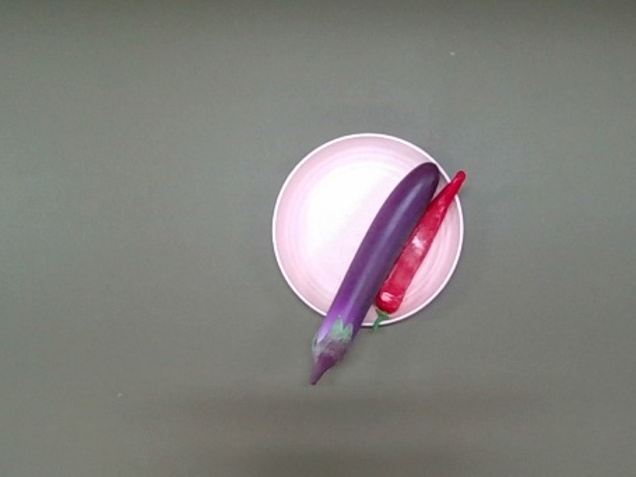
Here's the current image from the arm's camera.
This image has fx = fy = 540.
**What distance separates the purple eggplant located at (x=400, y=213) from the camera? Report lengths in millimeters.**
Roughly 524mm.

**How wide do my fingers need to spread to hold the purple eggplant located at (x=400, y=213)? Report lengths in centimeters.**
Roughly 4cm.

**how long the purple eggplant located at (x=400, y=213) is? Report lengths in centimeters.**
Roughly 24cm.

